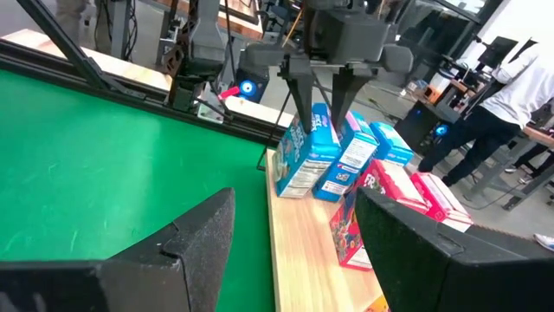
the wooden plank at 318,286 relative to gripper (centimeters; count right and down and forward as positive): [+3.6, +19.1, +14.5]
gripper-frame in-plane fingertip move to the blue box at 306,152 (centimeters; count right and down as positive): [+2.6, +6.1]
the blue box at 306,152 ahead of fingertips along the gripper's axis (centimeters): 22.3
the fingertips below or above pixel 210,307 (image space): above
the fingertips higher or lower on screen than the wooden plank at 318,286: higher
